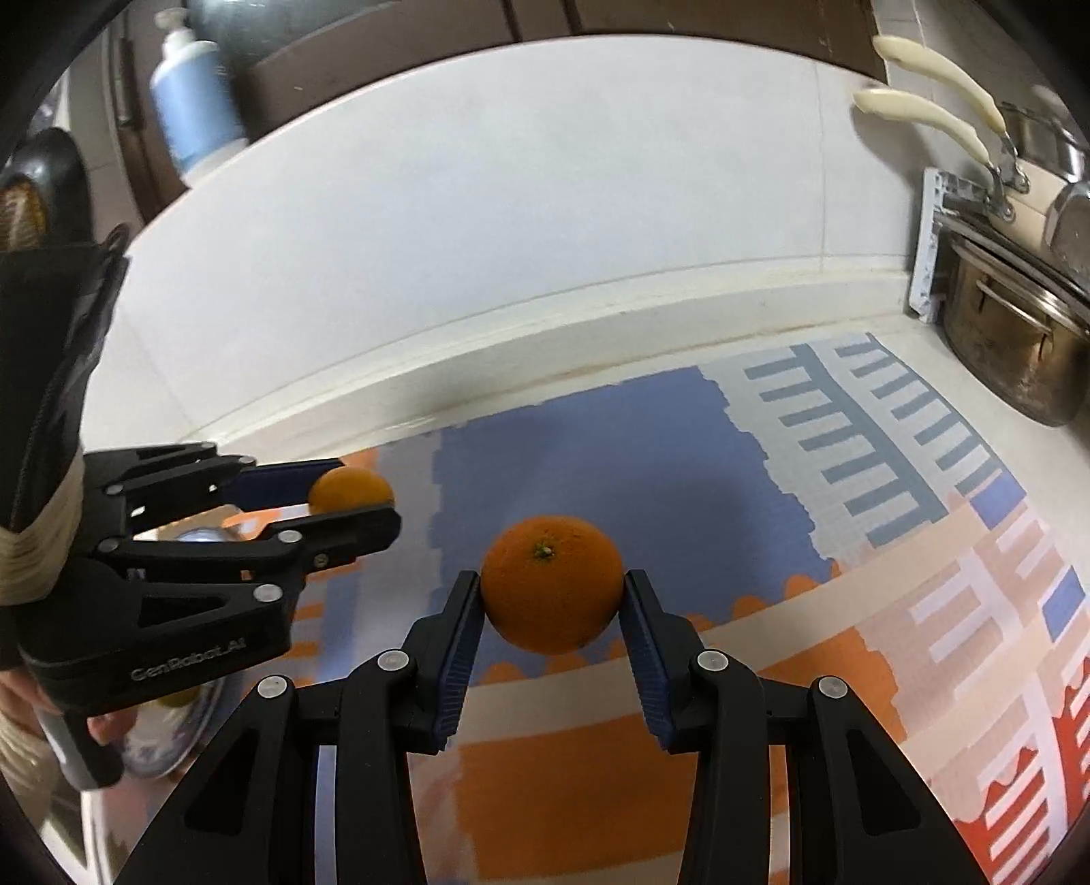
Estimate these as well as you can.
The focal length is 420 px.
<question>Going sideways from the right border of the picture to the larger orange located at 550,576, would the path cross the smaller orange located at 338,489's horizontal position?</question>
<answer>No</answer>
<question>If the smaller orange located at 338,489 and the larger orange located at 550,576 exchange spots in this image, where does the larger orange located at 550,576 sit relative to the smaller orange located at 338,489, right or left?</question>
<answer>Left</answer>
